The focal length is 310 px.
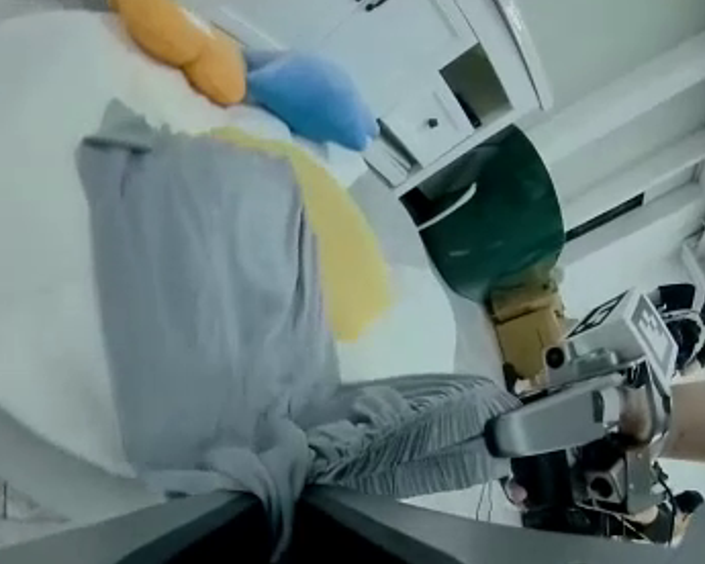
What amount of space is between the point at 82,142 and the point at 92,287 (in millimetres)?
140

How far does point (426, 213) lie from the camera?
1815 millimetres

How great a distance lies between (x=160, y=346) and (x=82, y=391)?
0.06 m

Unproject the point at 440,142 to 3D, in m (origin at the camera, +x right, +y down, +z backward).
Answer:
(0.314, -0.489, -1.071)

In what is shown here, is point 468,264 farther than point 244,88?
Yes

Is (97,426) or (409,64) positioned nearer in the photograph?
(97,426)

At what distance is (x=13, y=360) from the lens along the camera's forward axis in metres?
0.11

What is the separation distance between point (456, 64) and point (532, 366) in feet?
6.67

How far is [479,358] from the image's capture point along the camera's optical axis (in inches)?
68.02

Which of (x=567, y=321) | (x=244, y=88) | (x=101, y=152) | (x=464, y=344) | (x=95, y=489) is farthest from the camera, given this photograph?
(x=567, y=321)

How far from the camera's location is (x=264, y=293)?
28.0 cm

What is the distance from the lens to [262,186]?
334 millimetres

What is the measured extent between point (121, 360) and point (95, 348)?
21 mm

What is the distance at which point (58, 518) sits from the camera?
0.566 feet

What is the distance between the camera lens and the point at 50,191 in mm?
164

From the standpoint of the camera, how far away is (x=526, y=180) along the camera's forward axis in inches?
52.75

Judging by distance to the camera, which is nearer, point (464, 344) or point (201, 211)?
point (201, 211)

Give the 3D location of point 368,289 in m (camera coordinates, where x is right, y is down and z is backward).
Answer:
(0.023, 0.010, -0.438)

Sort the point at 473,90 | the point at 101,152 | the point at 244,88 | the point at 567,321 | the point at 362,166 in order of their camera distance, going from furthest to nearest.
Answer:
the point at 567,321
the point at 473,90
the point at 362,166
the point at 244,88
the point at 101,152

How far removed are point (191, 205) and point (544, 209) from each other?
1.48 m

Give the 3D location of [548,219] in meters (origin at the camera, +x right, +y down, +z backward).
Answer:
(0.871, -0.291, -1.321)

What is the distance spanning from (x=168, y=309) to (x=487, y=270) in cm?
170.0

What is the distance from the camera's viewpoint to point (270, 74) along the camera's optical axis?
1.659ft
